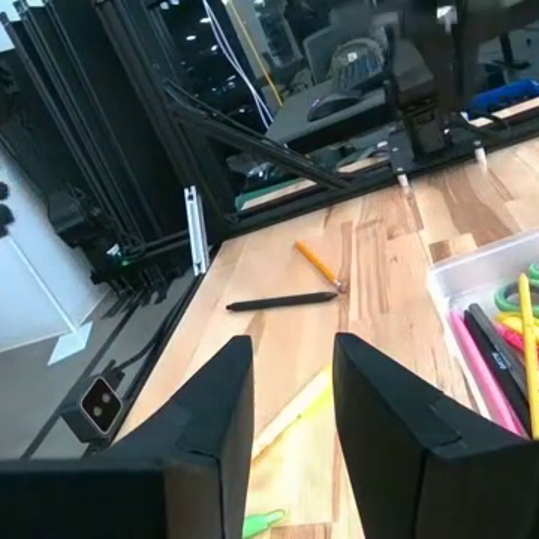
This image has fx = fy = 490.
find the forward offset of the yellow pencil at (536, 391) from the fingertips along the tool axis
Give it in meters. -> 0.146
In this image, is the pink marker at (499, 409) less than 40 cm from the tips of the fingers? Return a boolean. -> true
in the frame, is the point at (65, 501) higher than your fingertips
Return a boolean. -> false
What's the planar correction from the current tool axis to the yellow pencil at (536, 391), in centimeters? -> right 16.1, then down 11.2
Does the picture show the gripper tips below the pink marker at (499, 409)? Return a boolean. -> false
